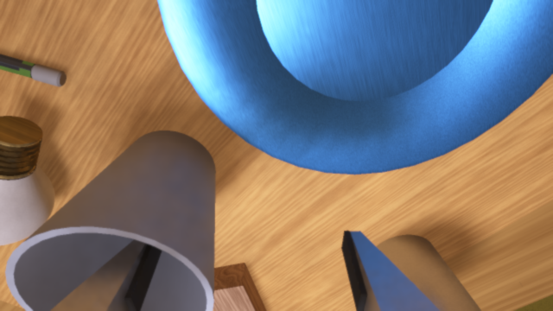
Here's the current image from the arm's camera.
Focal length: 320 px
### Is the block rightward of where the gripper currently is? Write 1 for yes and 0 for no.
0

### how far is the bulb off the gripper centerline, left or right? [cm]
For the bulb: 13.3 centimeters to the left.

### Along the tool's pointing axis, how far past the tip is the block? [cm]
The block: 6.0 centimeters.

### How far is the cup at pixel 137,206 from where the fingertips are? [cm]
Distance is 5.0 centimeters.

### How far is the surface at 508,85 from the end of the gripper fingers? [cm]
About 16.4 centimeters.

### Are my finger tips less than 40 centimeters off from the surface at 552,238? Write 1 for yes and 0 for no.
1

